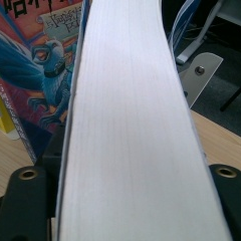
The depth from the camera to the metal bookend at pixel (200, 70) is 9.4 in.
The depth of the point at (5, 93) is 7.3 in.
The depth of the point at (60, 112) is 9.9 in.
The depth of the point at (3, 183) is 10.4 in.
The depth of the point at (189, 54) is 67.6 in.
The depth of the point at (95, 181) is 2.5 in.
